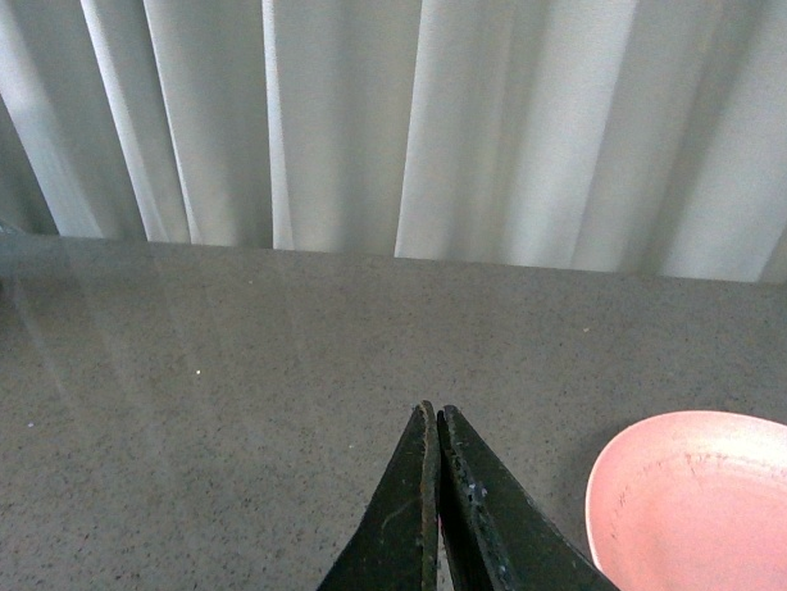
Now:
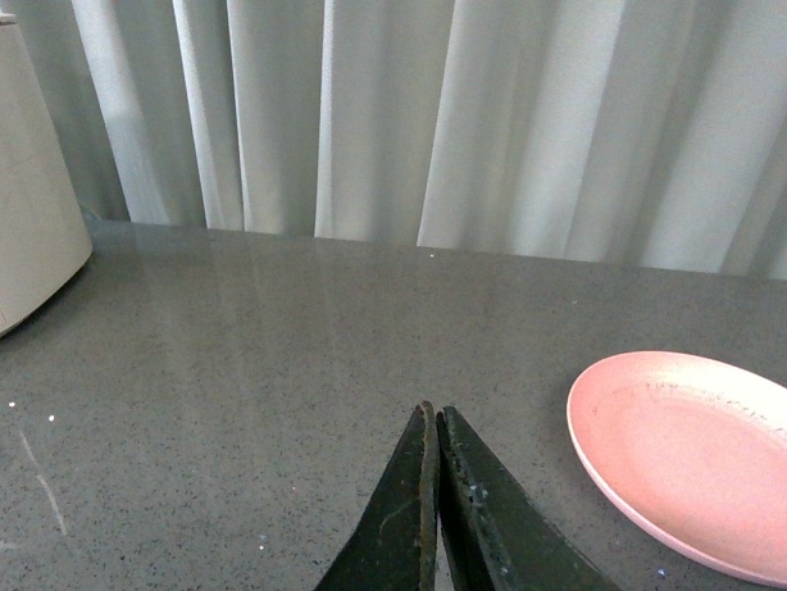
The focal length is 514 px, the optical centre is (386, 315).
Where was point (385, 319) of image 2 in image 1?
[350, 361]
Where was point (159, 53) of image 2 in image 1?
[65, 30]
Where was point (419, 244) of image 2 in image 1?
[397, 254]
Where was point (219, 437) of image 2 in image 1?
[116, 559]
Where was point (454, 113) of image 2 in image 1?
[431, 96]
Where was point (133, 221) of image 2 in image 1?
[65, 233]
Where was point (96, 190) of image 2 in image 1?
[17, 199]
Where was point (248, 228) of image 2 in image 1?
[194, 240]
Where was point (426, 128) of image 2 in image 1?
[398, 116]
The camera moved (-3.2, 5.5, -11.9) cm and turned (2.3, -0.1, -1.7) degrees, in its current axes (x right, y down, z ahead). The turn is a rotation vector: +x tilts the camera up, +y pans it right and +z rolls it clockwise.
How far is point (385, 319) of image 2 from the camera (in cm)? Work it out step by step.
In image 1: (350, 361)
Lens distortion: small
With the camera's turn undone = (350, 361) rotated by (-2.3, 0.1, 1.7) degrees = (349, 381)
Disparity in y = 381 - 319 = 62 px
Pixels from centre = 381 - 315 = 66 px
Depth = (focal length * move down - pixels from centre * move ahead) / disparity = (514 * 5.5 - 66 * (-11.9)) / 62 = (2827 - (-785.4)) / 62 = 3612.4 / 62 = 58.3 cm
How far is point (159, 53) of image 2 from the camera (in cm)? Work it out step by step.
In image 1: (65, 30)
Lens distortion: small
With the camera's turn undone = (65, 30) rotated by (-2.3, 0.1, 1.7) degrees = (81, 48)
Disparity in x = 81 - 159 = -78 px
Pixels from centre = 81 - 386 = -305 px
Depth = (focal length * move right - pixels from centre * move ahead) / disparity = (514 * (-3.2) - (-305) * (-11.9)) / (-78) = (-1644.8 - 3629.5) / (-78) = -5274.3 / (-78) = 67.6 cm
